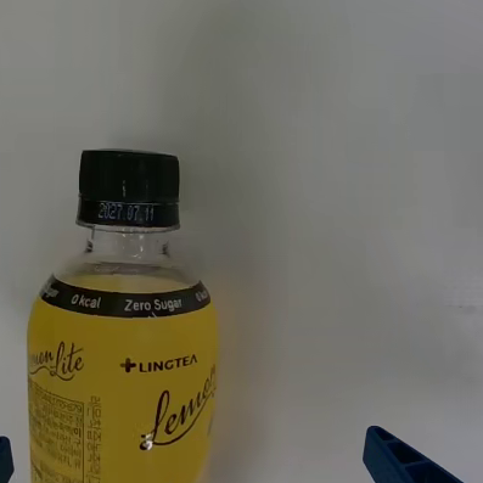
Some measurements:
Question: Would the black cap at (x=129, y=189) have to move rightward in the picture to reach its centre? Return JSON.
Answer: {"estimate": "yes"}

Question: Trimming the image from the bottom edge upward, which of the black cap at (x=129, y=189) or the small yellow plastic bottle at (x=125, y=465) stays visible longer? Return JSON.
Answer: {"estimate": "the black cap"}

